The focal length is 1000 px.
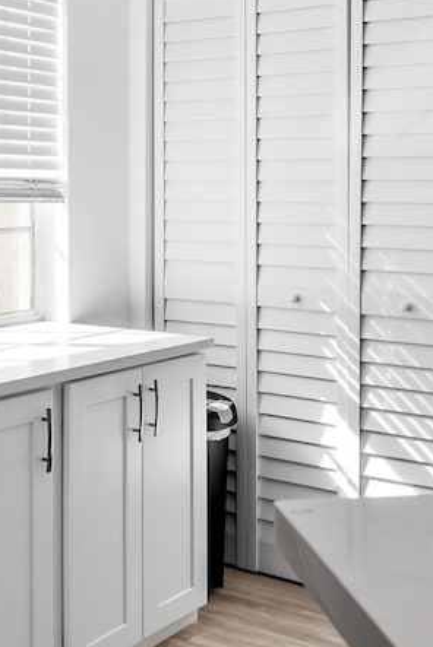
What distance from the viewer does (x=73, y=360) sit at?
9.10 ft

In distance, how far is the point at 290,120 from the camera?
3.41m

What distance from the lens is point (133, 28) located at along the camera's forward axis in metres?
3.69

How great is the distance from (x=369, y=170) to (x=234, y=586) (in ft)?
4.91

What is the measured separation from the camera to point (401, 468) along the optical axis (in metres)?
3.31

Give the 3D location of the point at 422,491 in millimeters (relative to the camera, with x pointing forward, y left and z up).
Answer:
(3236, -635, -513)

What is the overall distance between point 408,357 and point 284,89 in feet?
3.26

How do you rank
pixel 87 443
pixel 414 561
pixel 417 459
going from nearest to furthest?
pixel 414 561 < pixel 87 443 < pixel 417 459

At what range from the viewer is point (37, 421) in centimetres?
260

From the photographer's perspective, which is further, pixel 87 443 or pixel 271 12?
pixel 271 12

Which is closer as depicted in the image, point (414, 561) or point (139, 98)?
point (414, 561)

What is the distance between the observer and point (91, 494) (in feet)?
9.18

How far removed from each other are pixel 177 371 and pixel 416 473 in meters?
0.83

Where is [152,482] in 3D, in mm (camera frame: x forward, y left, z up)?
(3036, 189, -463)

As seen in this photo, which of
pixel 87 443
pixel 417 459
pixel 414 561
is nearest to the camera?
pixel 414 561

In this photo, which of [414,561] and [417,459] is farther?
[417,459]

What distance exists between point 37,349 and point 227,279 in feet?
3.02

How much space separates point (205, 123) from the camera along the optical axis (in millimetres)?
3608

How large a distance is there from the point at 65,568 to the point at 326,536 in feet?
5.76

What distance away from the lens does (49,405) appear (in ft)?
8.62

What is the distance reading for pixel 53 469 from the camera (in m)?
2.67

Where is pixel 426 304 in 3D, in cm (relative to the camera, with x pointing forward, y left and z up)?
(319, -66, 6)

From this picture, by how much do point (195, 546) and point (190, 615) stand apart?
0.21 m
